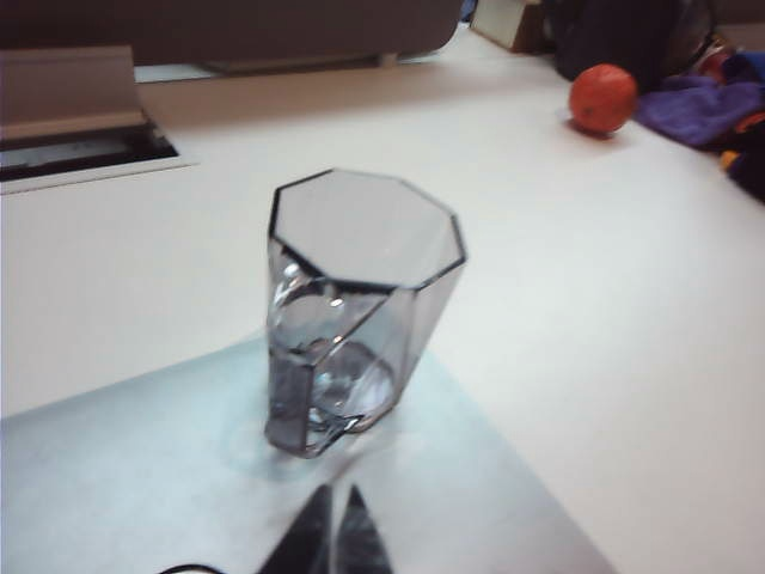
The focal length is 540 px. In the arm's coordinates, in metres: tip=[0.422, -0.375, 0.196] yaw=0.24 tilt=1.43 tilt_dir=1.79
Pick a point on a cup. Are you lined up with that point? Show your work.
Cup: pixel (359, 300)
Spot straight below the gripper: below the picture
Offset right in the picture ≈ 0.002 m
Offset up in the picture ≈ 0.096 m
Picture right, in the arm's axes = (cos(yaw), sin(yaw)) = (cos(0.24), sin(0.24)) = (0.971, 0.238)
Picture up, in the arm's axes = (-sin(yaw), cos(yaw)) = (-0.238, 0.971)
Move = offset right × picture right + offset up × picture up = 0.002 × (0.971, 0.238) + 0.096 × (-0.238, 0.971) = (-0.021, 0.094) m
New position = tip + move = (0.422, -0.375) + (-0.021, 0.094) = (0.401, -0.281) m
Length of the move = √((-0.021)² + 0.094²) = 0.096 m
Lined up (within 0.02 m)? 0.096 ≥ 0.02, so no
